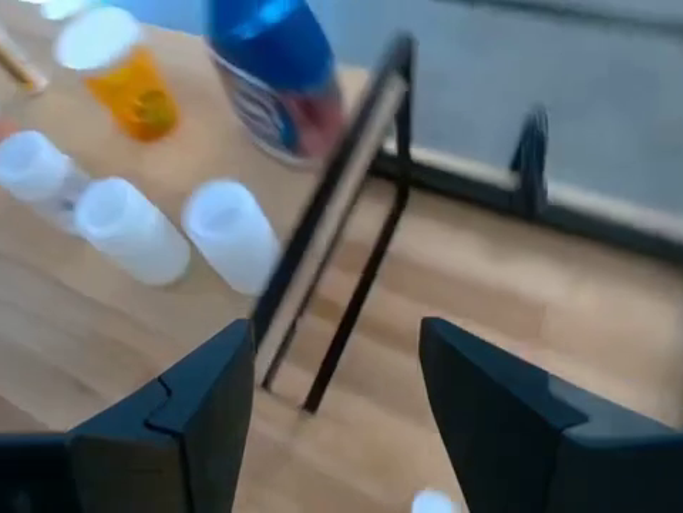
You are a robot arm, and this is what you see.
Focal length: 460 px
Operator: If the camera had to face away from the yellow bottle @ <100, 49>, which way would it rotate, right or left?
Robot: Right.
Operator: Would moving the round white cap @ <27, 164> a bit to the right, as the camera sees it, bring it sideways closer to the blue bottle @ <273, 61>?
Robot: Yes.
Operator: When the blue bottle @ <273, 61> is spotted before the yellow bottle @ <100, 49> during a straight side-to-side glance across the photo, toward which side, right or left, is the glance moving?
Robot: Left.
